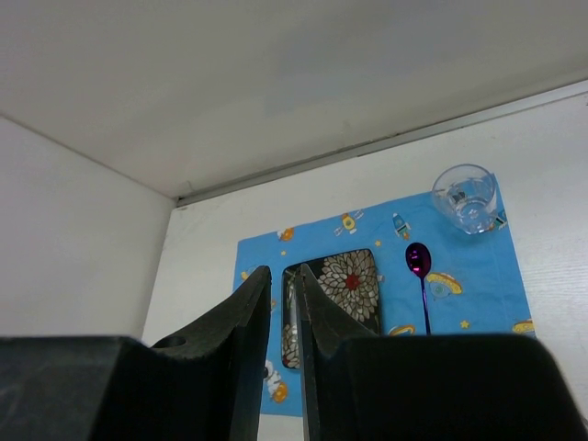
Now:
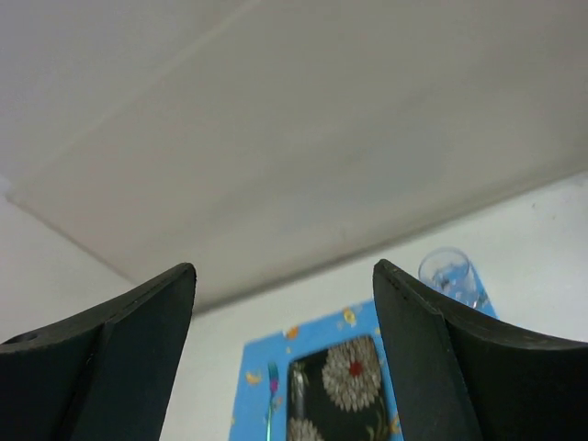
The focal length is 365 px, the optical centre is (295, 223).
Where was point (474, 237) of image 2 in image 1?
[503, 142]
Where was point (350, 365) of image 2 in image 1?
[347, 277]
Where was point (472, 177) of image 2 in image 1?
[517, 62]
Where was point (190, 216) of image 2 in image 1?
[163, 104]
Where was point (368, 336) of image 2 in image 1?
[368, 250]
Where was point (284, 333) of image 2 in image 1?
[278, 234]
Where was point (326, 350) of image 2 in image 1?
[322, 259]
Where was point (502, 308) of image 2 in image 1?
[520, 234]
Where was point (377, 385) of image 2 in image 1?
[373, 302]
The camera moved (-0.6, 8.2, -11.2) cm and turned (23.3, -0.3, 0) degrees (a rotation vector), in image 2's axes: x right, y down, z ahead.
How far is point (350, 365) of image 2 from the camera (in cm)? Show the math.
Same point in image 1: (347, 277)
Lens distortion: small
Corrected for the turn = (347, 277) rotated by (-23.3, 0.3, 0) degrees = (358, 449)
Parallax in y = 449 - 365 = 84 px
Pixels from centre = 449 - 223 = 226 px
Depth = (focal length * move down - pixels from centre * move ahead) / parallax = (365 * 8.2 - 226 * (-11.2)) / 84 = (2993 - (-2531.2)) / 84 = 5524.2 / 84 = 65.8 cm
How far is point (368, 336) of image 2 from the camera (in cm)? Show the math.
Same point in image 1: (368, 250)
Lens distortion: small
Corrected for the turn = (368, 250) rotated by (-23.3, 0.3, 0) degrees = (379, 413)
Parallax in y = 413 - 336 = 77 px
Pixels from centre = 413 - 223 = 190 px
Depth = (focal length * move down - pixels from centre * move ahead) / parallax = (365 * 8.2 - 190 * (-11.2)) / 77 = (2993 - (-2128)) / 77 = 5121 / 77 = 66.5 cm
